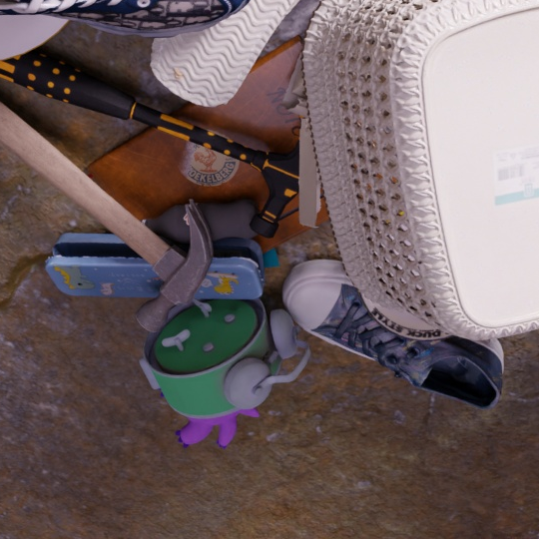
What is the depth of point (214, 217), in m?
0.814
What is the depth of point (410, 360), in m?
0.832
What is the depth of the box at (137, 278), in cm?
86.3
